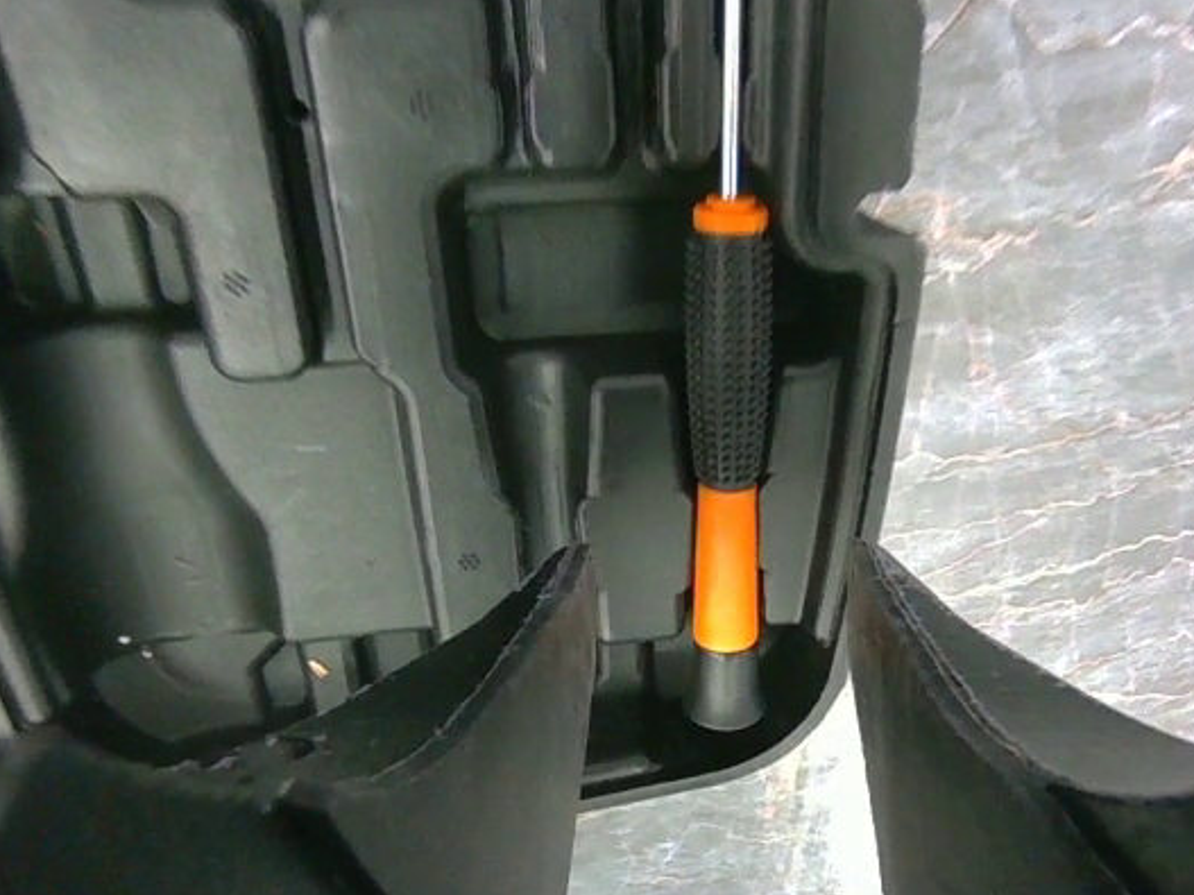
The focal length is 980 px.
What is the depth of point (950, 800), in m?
0.075
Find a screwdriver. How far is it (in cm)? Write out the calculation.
Pixel: (726, 273)
Endpoints: (685, 318), (771, 318)
Size in the image = 771 - 685 = 86 px
Real size ~ 1.3 cm
Depth = focal length * real size / size in the image = 980 * 1.3 / 86 = 14.8 cm
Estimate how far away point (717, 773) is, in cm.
18.5
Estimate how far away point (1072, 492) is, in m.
0.214
